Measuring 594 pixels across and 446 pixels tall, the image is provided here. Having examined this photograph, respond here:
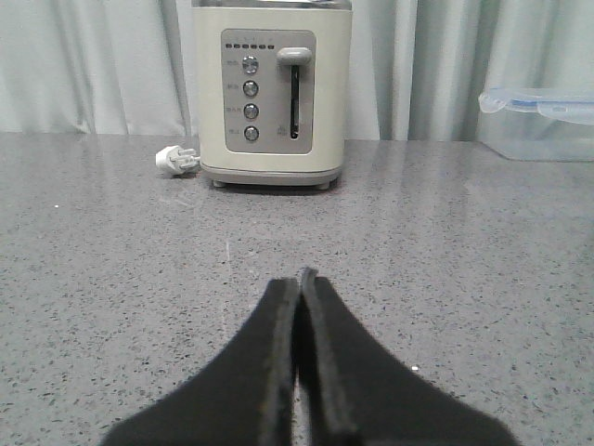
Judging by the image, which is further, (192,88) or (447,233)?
(192,88)

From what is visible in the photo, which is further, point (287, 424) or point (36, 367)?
point (36, 367)

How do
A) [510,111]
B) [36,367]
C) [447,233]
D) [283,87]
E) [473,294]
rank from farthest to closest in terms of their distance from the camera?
[510,111] → [283,87] → [447,233] → [473,294] → [36,367]

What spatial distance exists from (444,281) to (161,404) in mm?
270

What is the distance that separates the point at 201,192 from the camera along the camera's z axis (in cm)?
45.8

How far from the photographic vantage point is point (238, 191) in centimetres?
45.9

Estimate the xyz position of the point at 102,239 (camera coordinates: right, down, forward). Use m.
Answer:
(-0.153, 0.029, 0.358)

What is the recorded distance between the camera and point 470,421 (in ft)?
0.20

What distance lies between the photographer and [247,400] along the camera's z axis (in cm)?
6.6

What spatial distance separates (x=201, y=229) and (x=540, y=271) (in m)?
0.26

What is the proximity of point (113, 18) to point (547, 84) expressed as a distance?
0.63m

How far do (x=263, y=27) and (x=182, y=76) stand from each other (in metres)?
0.30

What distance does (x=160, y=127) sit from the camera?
68.5cm

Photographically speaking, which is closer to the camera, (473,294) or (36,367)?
(36,367)

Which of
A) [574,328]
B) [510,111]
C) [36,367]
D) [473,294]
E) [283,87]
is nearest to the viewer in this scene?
[36,367]

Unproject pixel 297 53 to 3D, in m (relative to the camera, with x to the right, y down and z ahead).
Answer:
(0.000, -0.125, 0.384)

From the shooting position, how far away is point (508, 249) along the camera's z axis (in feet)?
1.16

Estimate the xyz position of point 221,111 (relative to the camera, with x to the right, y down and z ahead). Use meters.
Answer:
(-0.071, -0.084, 0.422)

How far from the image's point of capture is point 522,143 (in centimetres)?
57.2

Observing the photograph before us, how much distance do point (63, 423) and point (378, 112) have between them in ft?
1.92

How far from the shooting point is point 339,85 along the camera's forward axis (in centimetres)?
42.0

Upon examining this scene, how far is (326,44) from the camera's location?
39.8 cm

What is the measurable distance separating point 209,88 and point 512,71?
1.549 feet
